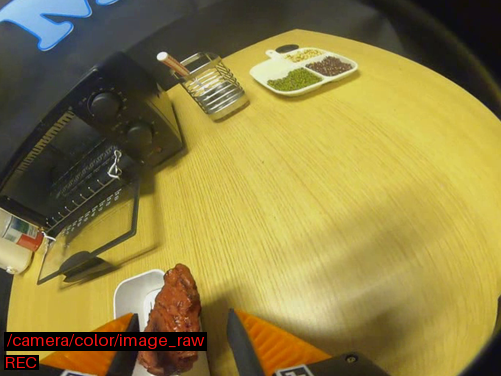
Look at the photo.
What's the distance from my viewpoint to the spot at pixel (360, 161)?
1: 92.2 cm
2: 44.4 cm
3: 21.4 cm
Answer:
3: 21.4 cm
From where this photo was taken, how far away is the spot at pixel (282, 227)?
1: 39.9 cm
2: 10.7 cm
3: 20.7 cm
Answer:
3: 20.7 cm
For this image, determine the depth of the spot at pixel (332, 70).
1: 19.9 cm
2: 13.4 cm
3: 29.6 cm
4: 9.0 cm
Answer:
3: 29.6 cm
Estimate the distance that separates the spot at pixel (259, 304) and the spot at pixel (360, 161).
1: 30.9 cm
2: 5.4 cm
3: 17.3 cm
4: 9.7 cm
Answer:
3: 17.3 cm
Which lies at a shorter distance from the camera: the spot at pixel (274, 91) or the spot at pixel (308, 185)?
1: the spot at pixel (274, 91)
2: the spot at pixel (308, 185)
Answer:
2: the spot at pixel (308, 185)
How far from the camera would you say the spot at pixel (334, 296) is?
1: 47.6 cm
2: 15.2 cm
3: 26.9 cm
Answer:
2: 15.2 cm
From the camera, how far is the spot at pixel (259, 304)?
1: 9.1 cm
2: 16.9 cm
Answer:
2: 16.9 cm
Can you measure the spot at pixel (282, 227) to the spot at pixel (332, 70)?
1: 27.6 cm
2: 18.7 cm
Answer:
1: 27.6 cm
